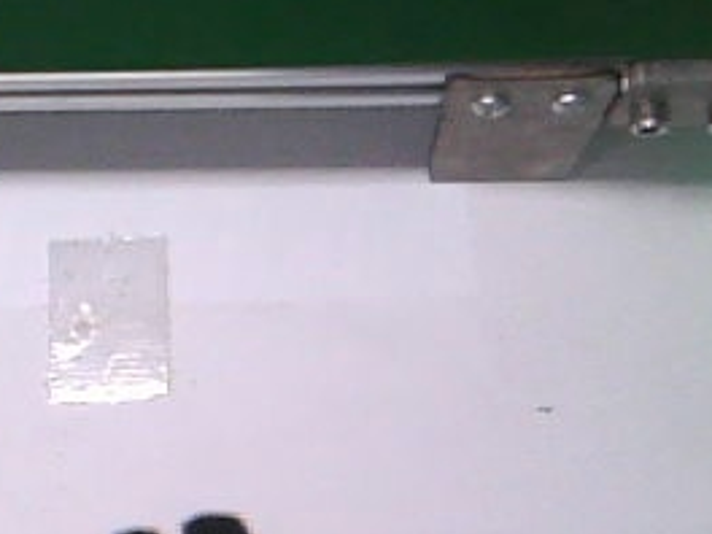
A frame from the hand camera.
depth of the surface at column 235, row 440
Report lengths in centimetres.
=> It's roughly 31.9 cm from the lens.
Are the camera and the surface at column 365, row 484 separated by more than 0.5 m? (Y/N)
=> N.
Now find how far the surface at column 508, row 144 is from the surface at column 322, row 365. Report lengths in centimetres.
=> Around 6.9 cm, point to point.
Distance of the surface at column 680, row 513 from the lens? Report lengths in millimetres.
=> 318 mm, roughly.
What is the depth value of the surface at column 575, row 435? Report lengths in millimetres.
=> Close to 322 mm.
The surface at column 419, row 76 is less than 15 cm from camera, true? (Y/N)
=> N.
